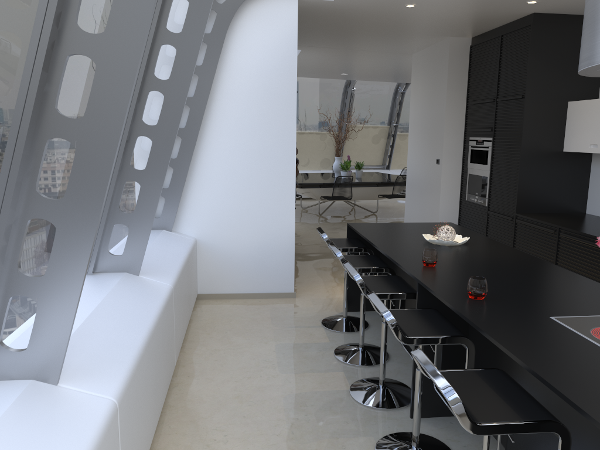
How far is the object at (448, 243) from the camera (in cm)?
398.8
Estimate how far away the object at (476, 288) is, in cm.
261.2
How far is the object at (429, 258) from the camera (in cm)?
325.4
